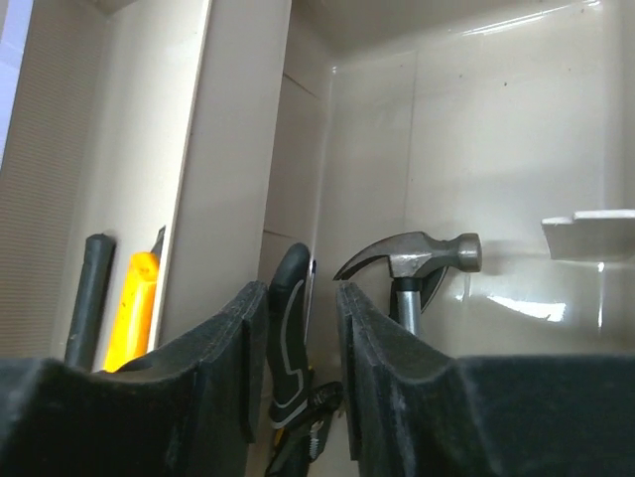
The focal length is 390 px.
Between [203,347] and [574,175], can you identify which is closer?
[203,347]

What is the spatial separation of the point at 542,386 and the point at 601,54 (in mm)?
250

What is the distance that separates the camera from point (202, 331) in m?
0.10

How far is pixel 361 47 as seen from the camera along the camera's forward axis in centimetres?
27.1

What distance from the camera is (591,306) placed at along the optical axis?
0.638 feet

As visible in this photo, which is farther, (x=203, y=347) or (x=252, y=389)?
(x=252, y=389)

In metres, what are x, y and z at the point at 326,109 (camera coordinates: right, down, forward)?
(0.005, -0.098, 0.293)

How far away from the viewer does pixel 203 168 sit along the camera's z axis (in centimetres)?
13.1

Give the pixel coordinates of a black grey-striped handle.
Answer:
(290, 328)

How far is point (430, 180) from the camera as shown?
0.25 m

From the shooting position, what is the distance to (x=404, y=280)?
0.702ft

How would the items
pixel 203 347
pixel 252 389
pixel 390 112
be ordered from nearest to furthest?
pixel 203 347 → pixel 252 389 → pixel 390 112

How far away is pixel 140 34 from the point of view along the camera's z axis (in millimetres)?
224

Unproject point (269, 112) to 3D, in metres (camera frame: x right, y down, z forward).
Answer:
(-0.021, -0.052, 0.158)

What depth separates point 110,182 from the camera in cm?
21.6

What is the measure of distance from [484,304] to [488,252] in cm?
3.0

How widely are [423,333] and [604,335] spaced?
0.09 metres

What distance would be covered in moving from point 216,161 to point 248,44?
50 millimetres
